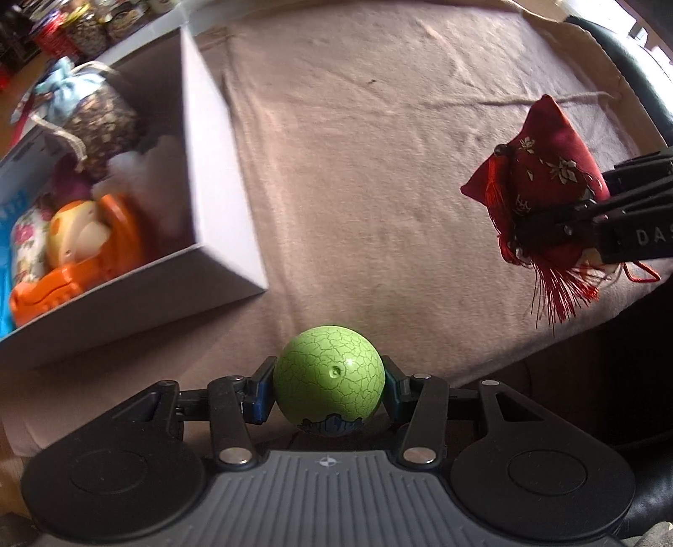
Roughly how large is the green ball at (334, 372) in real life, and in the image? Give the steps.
True span ≈ 4.1 cm
Edge pixels: (297, 426), (361, 335)
Span in pixels = √((361 - 297)² + (426 - 335)²) = 111 px
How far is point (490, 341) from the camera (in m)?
0.232
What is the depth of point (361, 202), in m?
0.250
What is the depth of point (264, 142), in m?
0.258
